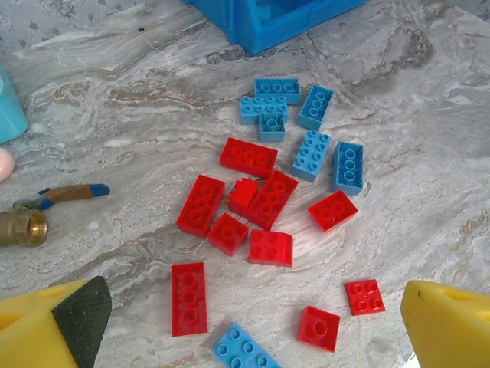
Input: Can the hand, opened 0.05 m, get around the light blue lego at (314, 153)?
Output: yes
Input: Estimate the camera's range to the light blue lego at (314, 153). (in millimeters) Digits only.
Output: 370
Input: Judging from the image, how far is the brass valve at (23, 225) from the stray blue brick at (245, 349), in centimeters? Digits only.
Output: 24.6
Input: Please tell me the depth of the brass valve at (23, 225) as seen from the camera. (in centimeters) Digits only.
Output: 29.4
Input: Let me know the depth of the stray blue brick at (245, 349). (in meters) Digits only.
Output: 0.267
